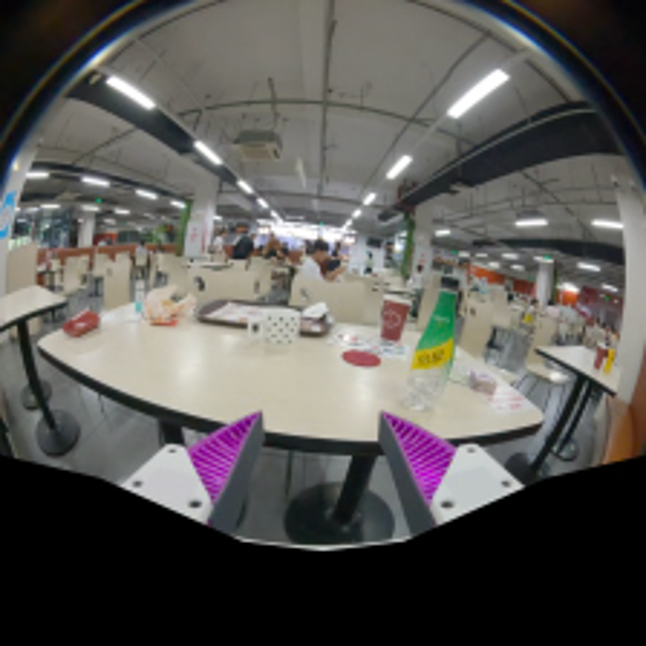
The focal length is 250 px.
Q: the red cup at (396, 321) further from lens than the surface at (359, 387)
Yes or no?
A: yes
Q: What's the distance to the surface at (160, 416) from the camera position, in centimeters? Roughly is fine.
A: approximately 27 centimeters
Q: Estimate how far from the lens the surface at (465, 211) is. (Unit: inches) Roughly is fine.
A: approximately 224 inches
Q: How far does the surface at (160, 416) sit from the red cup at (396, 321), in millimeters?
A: approximately 633 millimeters
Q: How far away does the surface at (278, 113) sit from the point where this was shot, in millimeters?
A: approximately 3141 millimeters
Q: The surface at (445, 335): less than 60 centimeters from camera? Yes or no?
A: yes
